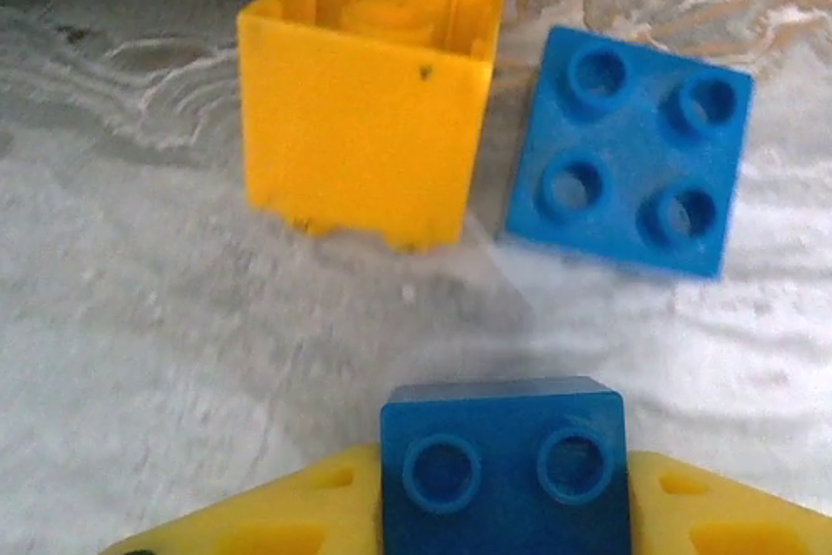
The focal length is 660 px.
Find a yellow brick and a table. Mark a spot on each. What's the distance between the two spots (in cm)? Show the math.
Yellow brick: at (358, 117), depth ≈ 8.5 cm
Table: at (107, 343), depth ≈ 10.3 cm
Gap across the image ≈ 5.5 cm
Depth gap = 10.3 - 8.5 = 1.8 cm
Distance = √(gap across the image² + depth gap²) = √(5.5² + 1.8²) = 5.8 cm
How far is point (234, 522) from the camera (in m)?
0.069
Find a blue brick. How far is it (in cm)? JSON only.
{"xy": [505, 502], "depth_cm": 8.0}
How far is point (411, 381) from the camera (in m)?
0.107
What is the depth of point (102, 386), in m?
0.103
